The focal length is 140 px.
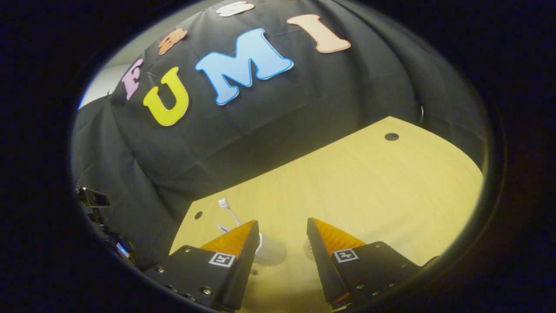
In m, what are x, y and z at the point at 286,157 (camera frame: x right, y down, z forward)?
(0.035, -0.012, 0.599)

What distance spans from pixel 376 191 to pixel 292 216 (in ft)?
0.722

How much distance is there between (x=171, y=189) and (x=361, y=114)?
1174 mm

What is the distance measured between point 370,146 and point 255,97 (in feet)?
1.524

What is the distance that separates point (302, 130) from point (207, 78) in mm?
473

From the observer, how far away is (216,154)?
584 millimetres

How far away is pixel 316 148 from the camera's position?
1.911 ft

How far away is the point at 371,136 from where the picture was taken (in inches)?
17.18

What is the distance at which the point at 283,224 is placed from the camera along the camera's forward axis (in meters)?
0.321

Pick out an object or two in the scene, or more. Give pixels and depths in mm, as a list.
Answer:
- cup (271, 252): 207 mm

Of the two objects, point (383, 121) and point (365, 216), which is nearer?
point (365, 216)

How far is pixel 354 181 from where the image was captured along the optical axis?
0.323 meters

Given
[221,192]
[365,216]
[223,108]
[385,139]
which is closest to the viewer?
[365,216]

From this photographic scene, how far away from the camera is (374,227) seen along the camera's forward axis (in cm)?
19.3

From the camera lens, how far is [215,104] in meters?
0.480

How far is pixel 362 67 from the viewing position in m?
0.393

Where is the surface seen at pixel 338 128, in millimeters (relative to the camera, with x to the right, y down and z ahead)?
(254, -152, 539)

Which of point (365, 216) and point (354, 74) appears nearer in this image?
point (365, 216)
